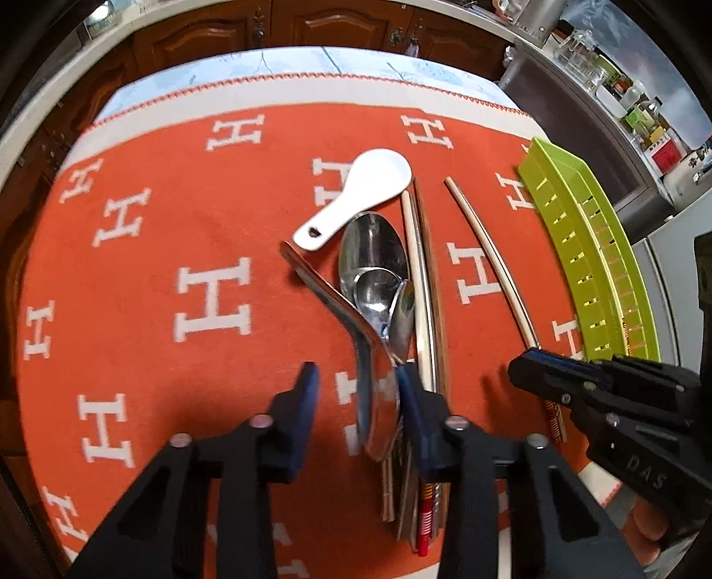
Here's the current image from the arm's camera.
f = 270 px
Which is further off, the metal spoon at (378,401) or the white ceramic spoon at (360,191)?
The white ceramic spoon sits farther back.
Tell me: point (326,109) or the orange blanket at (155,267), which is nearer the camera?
Pretty sure it's the orange blanket at (155,267).
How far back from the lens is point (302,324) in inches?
Close to 5.7 inches.
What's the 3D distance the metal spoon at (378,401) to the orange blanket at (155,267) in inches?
Straight line: 6.0 inches.
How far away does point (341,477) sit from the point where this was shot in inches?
Approximately 4.9 inches.
